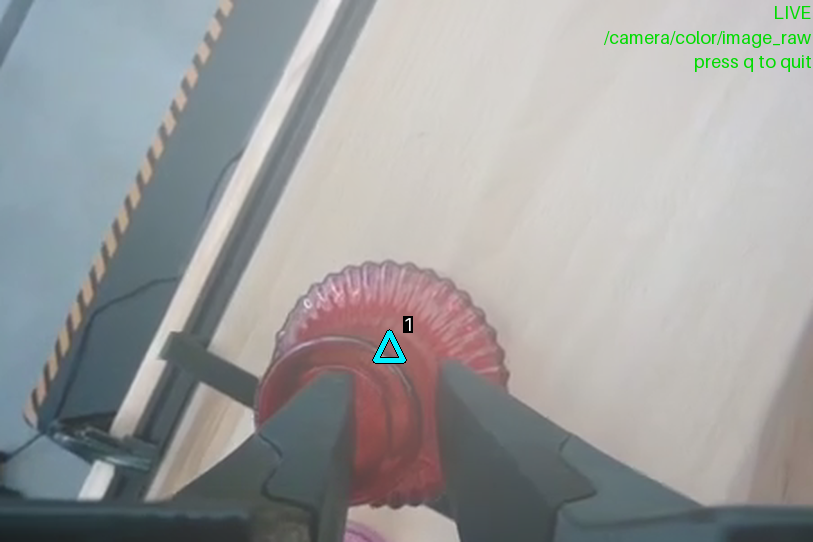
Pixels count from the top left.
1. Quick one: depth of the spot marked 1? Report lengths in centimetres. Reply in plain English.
Estimated at 11.2 cm.
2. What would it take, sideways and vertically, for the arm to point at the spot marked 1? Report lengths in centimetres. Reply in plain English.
I'd say 0.2 cm to the left and 0.6 cm up.
